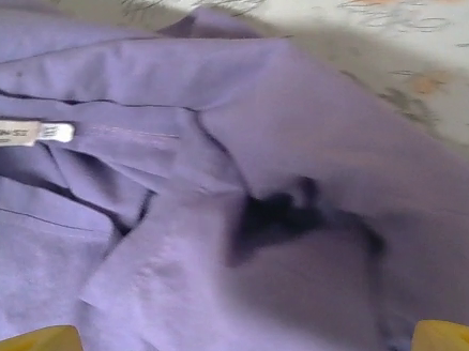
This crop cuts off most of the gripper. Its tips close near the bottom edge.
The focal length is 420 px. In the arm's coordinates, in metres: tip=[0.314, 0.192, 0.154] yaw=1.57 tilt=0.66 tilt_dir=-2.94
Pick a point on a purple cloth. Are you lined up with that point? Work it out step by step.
Purple cloth: pixel (240, 218)
Where the gripper would land, going straight down: (272, 314)
Offset right in the picture ≈ -0.014 m
Offset up in the picture ≈ 0.039 m
Picture right, in the arm's axes = (cos(yaw), sin(yaw)) = (cos(1.57), sin(1.57)) = (0.001, 1.000)
Picture up, in the arm's axes = (-sin(yaw), cos(yaw)) = (-1.000, 0.001)
Move = offset right × picture right + offset up × picture up = -0.014 × (0.001, 1.000) + 0.039 × (-1.000, 0.001) = (-0.039, -0.014) m
Goal = tip + move = (0.314, 0.192) + (-0.039, -0.014) = (0.275, 0.178) m
Length of the move = √((-0.039)² + (-0.014)²) = 0.041 m
Lined up (within 0.02 m)? 0.041 ≥ 0.02, so no
